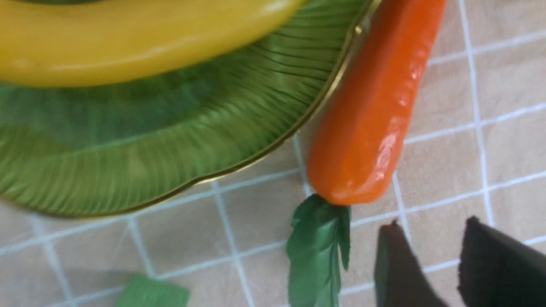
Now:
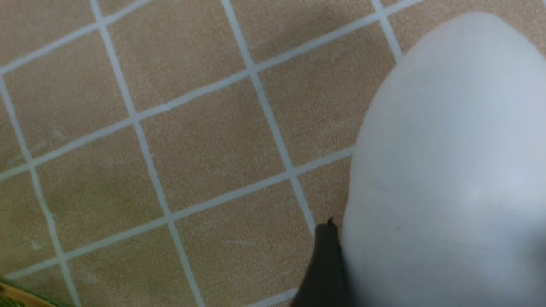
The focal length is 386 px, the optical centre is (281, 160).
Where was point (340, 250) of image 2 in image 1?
on the gripper
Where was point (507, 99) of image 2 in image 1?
out of view
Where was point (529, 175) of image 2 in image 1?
out of view
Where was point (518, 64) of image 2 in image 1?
out of view
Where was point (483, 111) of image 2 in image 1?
out of view
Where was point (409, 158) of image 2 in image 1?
out of view
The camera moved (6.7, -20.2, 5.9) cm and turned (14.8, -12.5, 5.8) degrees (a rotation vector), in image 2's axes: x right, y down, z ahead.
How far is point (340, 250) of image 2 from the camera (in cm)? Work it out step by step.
Match in image 1: it moves with the camera, so can't triangulate
Estimated depth ~ 9.5 cm
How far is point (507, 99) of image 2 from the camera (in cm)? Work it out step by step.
Match in image 1: out of view, so can't triangulate
Estimated depth ~ 8.1 cm
